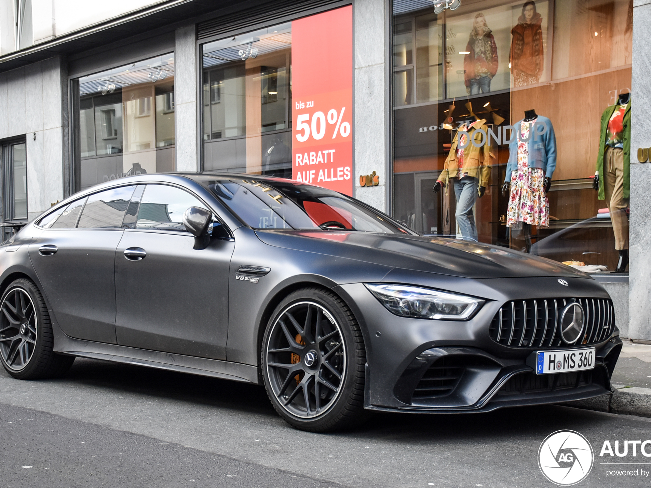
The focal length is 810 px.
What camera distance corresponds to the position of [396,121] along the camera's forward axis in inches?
425

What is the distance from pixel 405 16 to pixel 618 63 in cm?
293

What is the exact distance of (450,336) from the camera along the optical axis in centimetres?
399

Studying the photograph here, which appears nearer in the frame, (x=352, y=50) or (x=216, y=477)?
(x=216, y=477)

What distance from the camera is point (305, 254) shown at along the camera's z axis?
451cm

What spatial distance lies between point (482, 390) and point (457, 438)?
1.49 feet

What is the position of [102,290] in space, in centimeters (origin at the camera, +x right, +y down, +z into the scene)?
(-155, 32, 559)

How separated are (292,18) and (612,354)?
28.3 feet

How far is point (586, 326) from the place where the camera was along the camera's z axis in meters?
4.42

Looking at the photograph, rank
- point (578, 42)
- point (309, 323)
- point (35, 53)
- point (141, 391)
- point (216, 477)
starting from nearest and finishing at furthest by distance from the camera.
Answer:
point (216, 477)
point (309, 323)
point (141, 391)
point (578, 42)
point (35, 53)

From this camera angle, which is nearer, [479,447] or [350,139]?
[479,447]

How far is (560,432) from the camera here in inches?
174

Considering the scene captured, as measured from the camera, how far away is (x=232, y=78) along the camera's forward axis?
13191 mm

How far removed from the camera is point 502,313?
4.06m

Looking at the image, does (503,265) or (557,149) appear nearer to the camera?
(503,265)

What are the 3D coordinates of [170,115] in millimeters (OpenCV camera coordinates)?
(-2724, -2262, 14167)

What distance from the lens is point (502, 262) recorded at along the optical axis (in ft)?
14.7

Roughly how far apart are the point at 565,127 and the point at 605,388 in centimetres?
566

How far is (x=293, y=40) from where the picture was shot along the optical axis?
12.0m

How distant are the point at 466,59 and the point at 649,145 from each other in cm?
311

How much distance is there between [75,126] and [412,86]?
27.4ft

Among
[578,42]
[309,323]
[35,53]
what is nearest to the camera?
[309,323]

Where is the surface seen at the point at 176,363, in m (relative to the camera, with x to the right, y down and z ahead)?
(-0.94, 0.75, 5.10)
